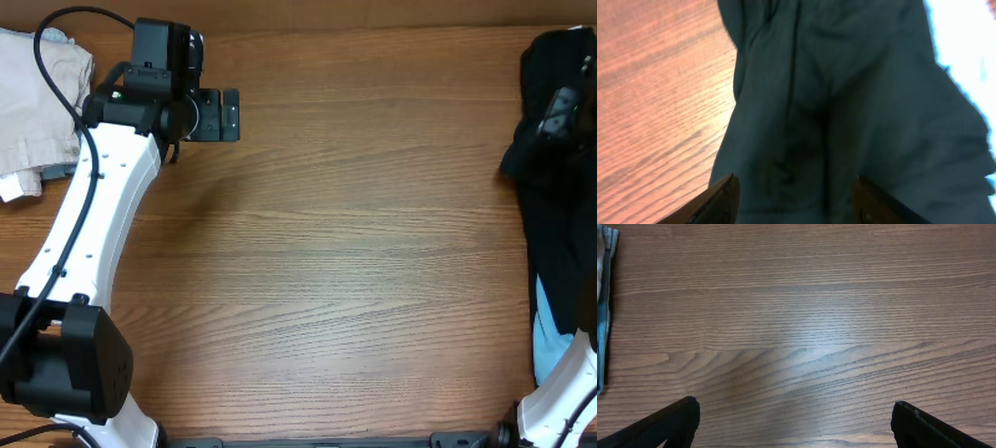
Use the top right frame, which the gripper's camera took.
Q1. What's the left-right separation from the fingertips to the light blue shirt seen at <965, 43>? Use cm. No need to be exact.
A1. 15 centimeters to the right

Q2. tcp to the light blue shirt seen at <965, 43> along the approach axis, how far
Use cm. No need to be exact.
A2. 12 centimeters

